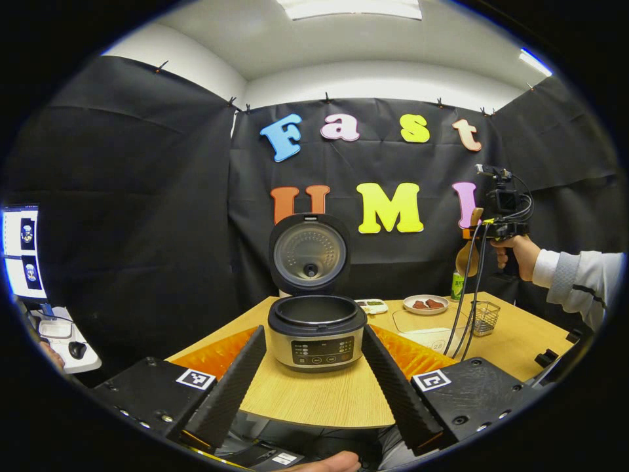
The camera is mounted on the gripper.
**Question:** Which lies at the greater depth: the small dish at pixel (371,305) or the rice cooker at pixel (315,337)?
**Answer:** The small dish.

**Question:** How far off is the green can at pixel (458,286) from whoever took this picture?
**Answer:** 27.9 in.

**Question:** Work out which of the spot at (283,216) and the plate at pixel (425,303) is closer to the camera.
**Answer:** The plate at pixel (425,303).

**Question:** Tell me the distance between the camera and the spot at (291,152).
**Answer:** 42.7 in.

**Question:** What's the extra depth of the spot at (355,249) beyond the spot at (321,251)?
**Answer:** 18.5 in.

